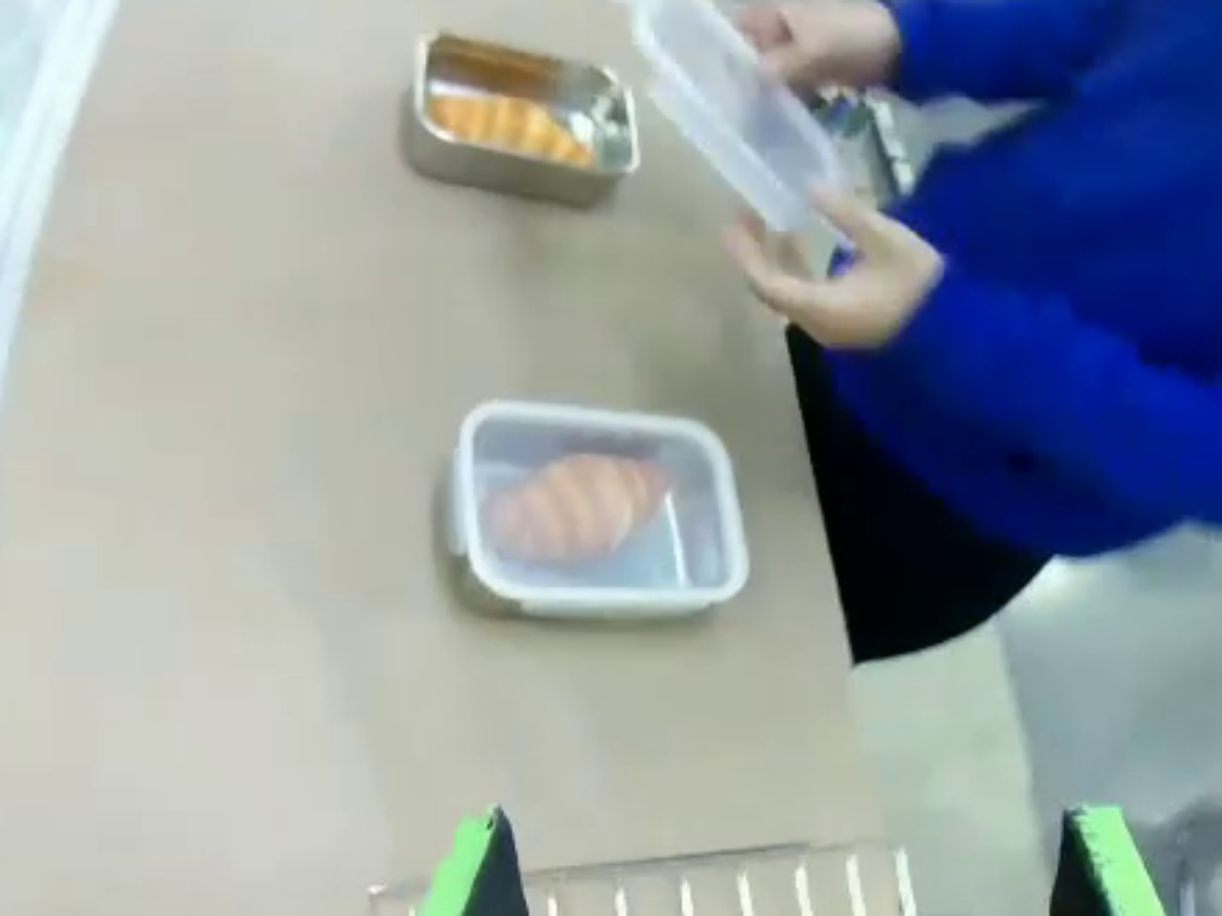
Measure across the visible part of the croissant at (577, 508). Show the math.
Actual size: about 6.9 cm
Opposite edges: (577, 455), (577, 561)
Size in the image = 561 - 455 = 106 px
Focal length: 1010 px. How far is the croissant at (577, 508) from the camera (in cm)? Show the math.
Depth = focal length * actual size / size in the image = 1010 * 6.9 / 106 = 65.7 cm
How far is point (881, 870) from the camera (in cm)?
68.6
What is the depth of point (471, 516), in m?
0.585
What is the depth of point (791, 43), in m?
0.637
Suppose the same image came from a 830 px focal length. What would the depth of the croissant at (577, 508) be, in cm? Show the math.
Depth = focal length * actual size / size in the image = 830 * 6.9 / 106 = 54.0 cm
